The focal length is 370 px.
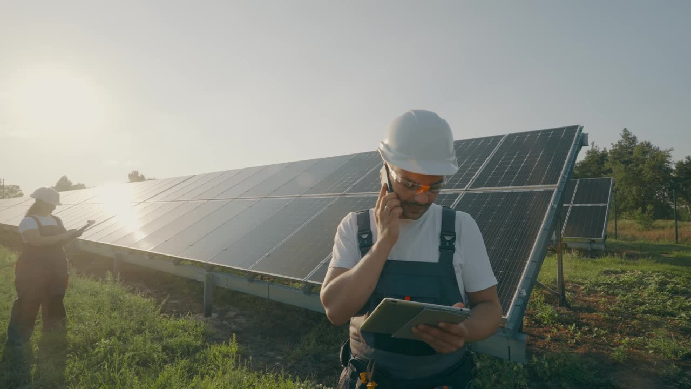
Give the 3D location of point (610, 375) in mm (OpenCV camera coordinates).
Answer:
(3625, 2479, 5098)

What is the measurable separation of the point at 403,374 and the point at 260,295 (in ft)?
15.6

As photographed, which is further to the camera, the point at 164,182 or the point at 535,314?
the point at 164,182

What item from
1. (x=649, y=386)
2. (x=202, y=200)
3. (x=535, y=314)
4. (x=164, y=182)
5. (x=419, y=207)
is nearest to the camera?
(x=419, y=207)

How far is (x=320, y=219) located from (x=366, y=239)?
505 centimetres

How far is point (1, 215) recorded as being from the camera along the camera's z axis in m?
23.5

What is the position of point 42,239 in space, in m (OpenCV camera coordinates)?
(-4.79, 0.71, 5.90)

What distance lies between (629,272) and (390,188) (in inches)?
477

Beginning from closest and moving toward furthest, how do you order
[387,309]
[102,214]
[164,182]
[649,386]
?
[387,309]
[649,386]
[102,214]
[164,182]

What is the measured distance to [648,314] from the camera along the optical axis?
7.61 meters

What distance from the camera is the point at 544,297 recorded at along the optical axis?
8.58m

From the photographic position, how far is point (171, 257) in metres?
8.28

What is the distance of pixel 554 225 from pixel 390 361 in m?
4.31

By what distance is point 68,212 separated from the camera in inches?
771

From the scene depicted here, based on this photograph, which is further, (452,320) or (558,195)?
(558,195)

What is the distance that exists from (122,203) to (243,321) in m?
13.1

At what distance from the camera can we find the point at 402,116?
211cm

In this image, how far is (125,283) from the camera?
10.1 m

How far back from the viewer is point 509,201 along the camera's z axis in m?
5.49

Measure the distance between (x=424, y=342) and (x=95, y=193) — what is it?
85.8 ft

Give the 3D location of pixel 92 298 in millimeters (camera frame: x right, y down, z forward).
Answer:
(-5110, 2095, 7508)

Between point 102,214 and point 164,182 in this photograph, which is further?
point 164,182

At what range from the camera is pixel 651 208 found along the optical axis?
26.2 meters
